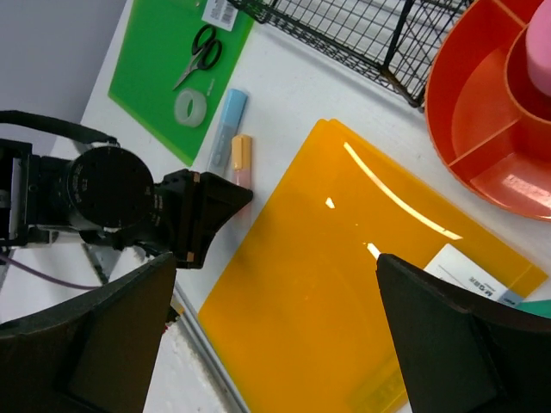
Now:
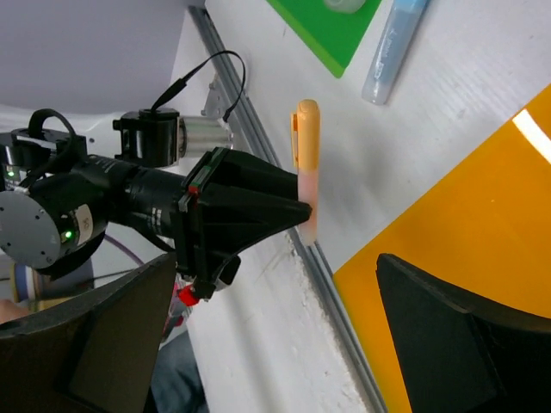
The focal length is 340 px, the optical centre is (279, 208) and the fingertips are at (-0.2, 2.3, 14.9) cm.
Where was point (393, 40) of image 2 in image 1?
[224, 141]
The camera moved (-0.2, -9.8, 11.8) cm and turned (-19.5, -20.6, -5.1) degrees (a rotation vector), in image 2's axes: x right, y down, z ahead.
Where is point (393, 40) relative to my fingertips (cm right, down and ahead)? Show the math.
In image 1: (224, 141)
Lens distortion: small
With the camera's turn undone = (224, 141) rotated by (19.5, 20.6, 5.1) degrees = (363, 4)
Disparity in y = 4 − 40 = -36 px
Pixels from centre = 4 − 208 = -204 px
Depth = (focal length × move down − pixels from centre × move ahead) / disparity = (340 × (-9.8) − (-204) × 11.8) / (-36) = (-3332 − (-2407.2)) / (-36) = -924.8 / (-36) = 25.7 cm
Right of the camera ≈ 8.7 cm
Down from the camera ≈ -12.9 cm
From the fingertips = (right, down, depth) − fingertips = (8.7, -12.9, 25.7) − (-0.2, 2.3, 14.9) = (8.9, -15.2, 10.8) cm
Is that point where the fingertips would close? no
